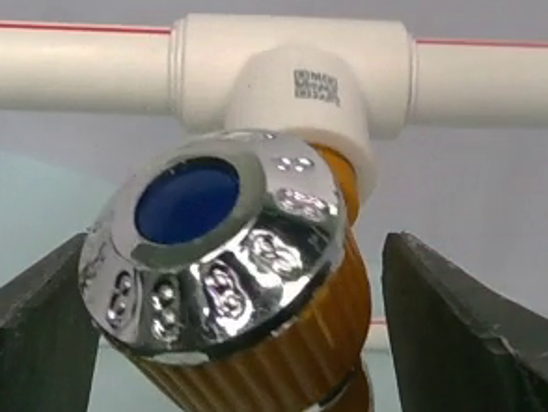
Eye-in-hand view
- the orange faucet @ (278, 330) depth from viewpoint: 10.0 cm
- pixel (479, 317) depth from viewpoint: 10.0 cm
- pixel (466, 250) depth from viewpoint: 62.5 cm
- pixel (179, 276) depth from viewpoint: 10.5 cm
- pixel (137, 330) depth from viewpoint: 10.4 cm
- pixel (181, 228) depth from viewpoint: 11.2 cm
